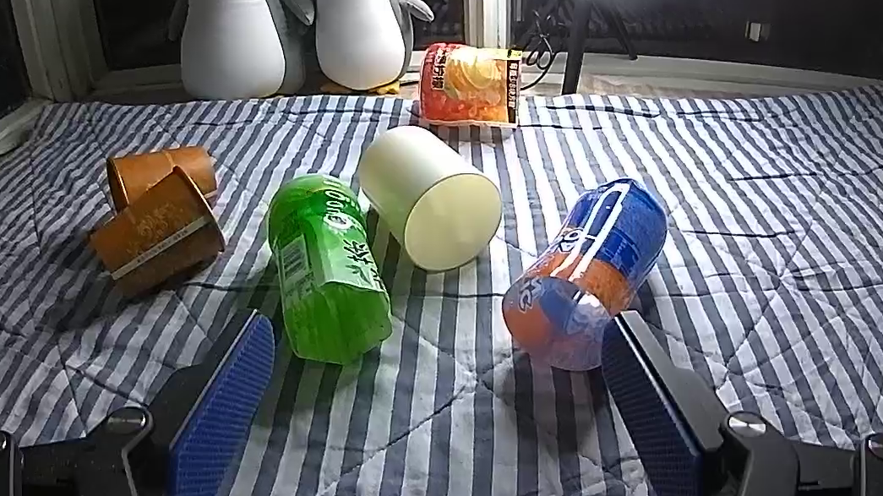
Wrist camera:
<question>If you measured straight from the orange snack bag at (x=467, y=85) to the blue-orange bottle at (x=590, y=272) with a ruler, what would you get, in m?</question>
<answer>0.29</answer>
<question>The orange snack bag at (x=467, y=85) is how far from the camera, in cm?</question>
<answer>51</answer>
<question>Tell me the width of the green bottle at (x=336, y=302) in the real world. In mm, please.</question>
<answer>55</answer>
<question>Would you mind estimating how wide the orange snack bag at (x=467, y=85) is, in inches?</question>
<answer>4</answer>
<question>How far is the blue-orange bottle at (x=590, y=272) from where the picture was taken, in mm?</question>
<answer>260</answer>
